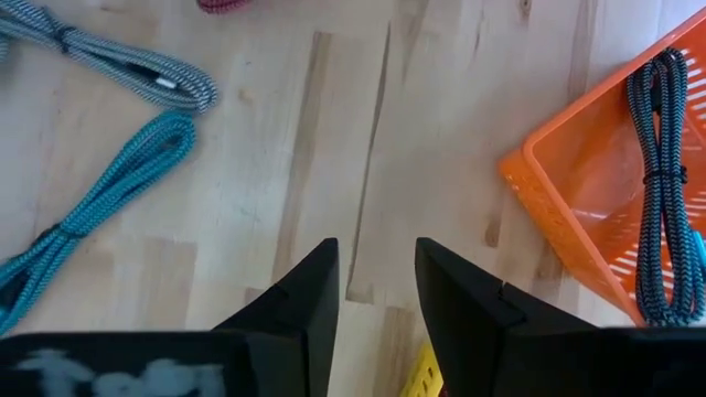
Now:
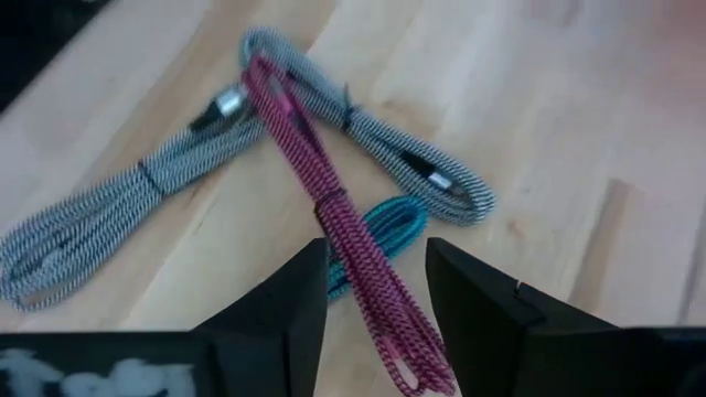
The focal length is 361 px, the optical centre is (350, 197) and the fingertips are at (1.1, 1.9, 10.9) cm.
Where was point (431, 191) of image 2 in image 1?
[161, 93]
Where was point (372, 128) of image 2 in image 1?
[91, 47]
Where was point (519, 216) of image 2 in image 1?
[245, 86]
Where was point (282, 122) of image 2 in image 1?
out of view
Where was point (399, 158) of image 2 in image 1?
[126, 71]
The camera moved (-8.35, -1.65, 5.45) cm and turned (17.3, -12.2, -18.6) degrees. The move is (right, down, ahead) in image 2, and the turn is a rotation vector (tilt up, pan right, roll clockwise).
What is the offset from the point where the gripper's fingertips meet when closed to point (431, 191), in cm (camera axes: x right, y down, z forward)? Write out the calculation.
In image 1: (161, 93)
Lens distortion: small
Without the rotation = (161, 93) rotated by (-17.3, 12.2, 18.6) degrees = (277, 171)
Parallax in x = 277 - 431 = -154 px
Pixels from centre = 277 - 350 = -73 px
Depth = (focal length * move right - pixels from centre * move ahead) / parallax = (361 * (-8.35) - (-73) * 5.45) / (-154) = (-3014.35 - (-397.85)) / (-154) = -2616.5 / (-154) = 17.0 cm
Right of the camera = (x - centre x) * depth / focal length = (431 - 350) * 17.0 / 361 = 3.8 cm
Down from the camera = (y - centre y) * depth / focal length = (191 - 197) * 17.0 / 361 = -0.3 cm
Offset = (right, down, depth) - fingertips = (3.8, -0.3, 17.0) - (1.1, 1.9, 10.9) = (2.7, -2.2, 6.1) cm
Is that point where the fingertips would close? no
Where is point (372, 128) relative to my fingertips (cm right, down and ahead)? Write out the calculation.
In image 1: (91, 47)
Lens distortion: small
Without the rotation = (91, 47) rotated by (-17.3, 12.2, 18.6) degrees = (242, 122)
Parallax in x = 242 - 372 = -130 px
Pixels from centre = 242 - 350 = -108 px
Depth = (focal length * move right - pixels from centre * move ahead) / parallax = (361 * (-8.35) - (-108) * 5.45) / (-130) = (-3014.35 - (-588.6)) / (-130) = -2425.75 / (-130) = 18.7 cm
Right of the camera = (x - centre x) * depth / focal length = (372 - 350) * 18.7 / 361 = 1.1 cm
Down from the camera = (y - centre y) * depth / focal length = (128 - 197) * 18.7 / 361 = -3.6 cm
Offset = (right, down, depth) - fingertips = (1.1, -3.6, 18.7) - (1.1, 1.9, 10.9) = (0.0, -5.5, 7.8) cm
Is that point where the fingertips would close? no
